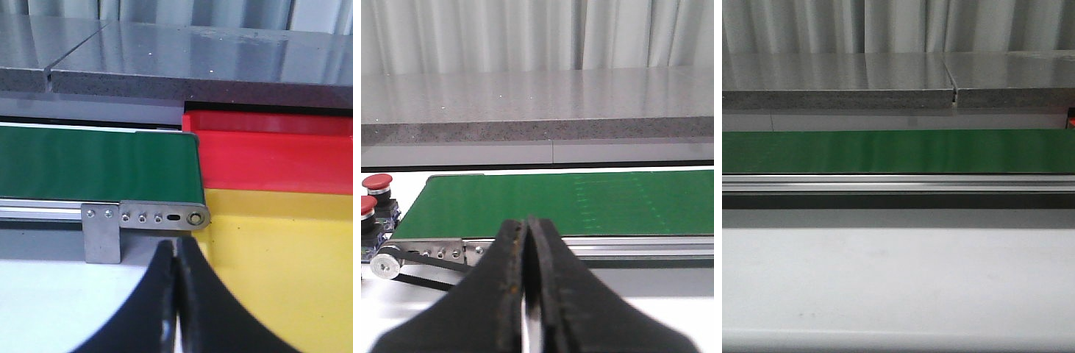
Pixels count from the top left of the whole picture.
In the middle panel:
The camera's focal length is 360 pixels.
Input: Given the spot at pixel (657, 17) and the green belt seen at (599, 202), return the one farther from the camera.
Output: the spot at pixel (657, 17)
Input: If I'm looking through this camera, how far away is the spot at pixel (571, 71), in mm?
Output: 1157 millimeters
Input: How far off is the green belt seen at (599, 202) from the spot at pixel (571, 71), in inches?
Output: 32.8 inches
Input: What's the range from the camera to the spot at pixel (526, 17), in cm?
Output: 111.7 centimeters
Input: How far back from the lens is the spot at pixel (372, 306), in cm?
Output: 36.8 centimeters
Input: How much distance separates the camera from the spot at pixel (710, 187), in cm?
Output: 43.8 centimeters
